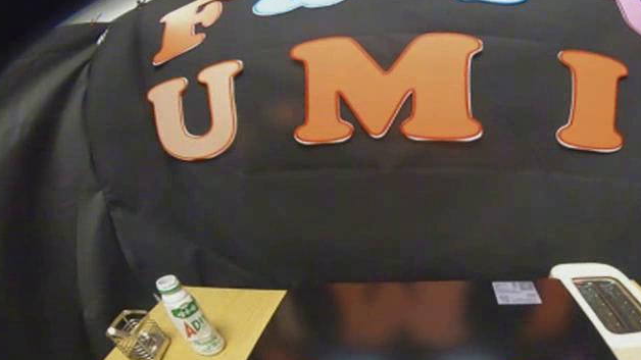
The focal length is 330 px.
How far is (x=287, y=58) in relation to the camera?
712 millimetres

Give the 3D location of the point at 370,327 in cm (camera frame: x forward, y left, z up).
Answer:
(30.2, -4.5, -16.9)

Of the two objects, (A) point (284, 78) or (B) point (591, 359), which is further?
(A) point (284, 78)

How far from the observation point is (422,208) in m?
0.720

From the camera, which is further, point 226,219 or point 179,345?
point 226,219

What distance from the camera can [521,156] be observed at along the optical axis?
617 mm

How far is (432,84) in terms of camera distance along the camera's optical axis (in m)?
0.635

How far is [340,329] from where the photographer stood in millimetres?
305

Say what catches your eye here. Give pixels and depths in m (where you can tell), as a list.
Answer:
- toaster oven (410, 340): 0.270 m
- clear glass (137, 337)
- white slot toaster (619, 309): 0.282 m
- small white bottle (189, 317): 0.514 m

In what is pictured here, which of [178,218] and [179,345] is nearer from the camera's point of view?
[179,345]

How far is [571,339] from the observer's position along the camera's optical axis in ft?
0.706

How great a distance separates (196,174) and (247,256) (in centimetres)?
30.0

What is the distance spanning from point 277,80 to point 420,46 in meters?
0.314

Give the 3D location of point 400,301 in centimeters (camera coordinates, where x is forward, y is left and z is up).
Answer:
(34.2, -8.7, -15.5)

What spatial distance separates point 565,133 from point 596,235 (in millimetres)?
305

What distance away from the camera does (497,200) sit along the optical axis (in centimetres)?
65.9

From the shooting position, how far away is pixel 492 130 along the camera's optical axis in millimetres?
622

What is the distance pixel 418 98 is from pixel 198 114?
54.0cm
